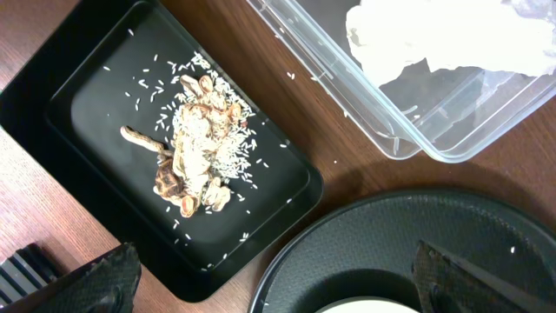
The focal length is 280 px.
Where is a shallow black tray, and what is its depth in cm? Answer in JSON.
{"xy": [66, 107], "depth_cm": 29.1}
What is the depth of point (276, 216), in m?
0.294
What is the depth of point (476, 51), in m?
0.216
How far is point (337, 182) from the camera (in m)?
0.293
